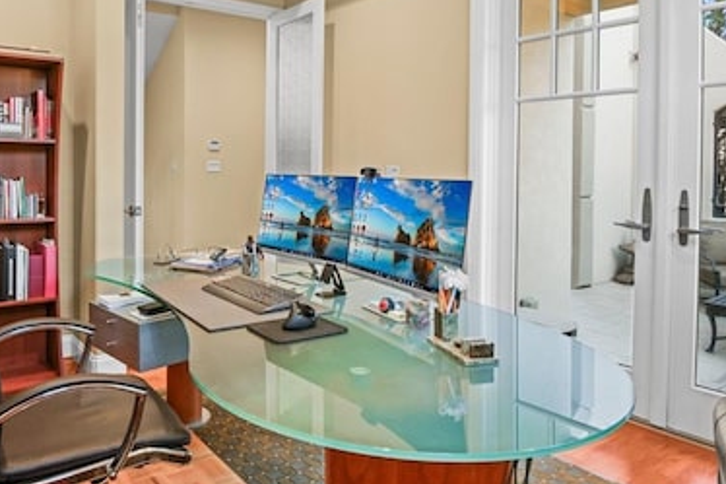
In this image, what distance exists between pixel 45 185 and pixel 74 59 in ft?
2.55

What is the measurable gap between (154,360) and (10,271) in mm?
1240

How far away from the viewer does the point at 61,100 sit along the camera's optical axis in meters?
3.07

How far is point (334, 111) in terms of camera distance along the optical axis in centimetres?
426

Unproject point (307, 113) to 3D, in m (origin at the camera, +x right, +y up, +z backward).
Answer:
(-0.40, 0.92, -4.27)

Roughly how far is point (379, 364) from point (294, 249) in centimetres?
93

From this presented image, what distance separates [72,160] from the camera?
3.42 m

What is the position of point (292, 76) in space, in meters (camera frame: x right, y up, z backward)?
(-0.53, 1.22, -4.39)

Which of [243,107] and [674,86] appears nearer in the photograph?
[674,86]

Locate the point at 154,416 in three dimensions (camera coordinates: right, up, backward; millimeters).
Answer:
(-594, -492, -1716)

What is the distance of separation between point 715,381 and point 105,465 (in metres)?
2.47

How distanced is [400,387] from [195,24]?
4.64 metres

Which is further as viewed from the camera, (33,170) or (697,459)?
(33,170)

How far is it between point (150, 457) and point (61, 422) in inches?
11.4

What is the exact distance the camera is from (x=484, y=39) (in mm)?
3352

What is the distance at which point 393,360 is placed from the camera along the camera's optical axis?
1500mm

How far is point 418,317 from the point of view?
1811 mm

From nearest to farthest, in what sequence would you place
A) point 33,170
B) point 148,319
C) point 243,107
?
point 148,319 < point 33,170 < point 243,107

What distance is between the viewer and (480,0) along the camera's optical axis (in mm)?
3334

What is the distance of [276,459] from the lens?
248cm

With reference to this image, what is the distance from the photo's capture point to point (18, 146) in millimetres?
3159

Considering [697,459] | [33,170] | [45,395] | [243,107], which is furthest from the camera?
[243,107]

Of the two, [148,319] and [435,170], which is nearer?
[148,319]
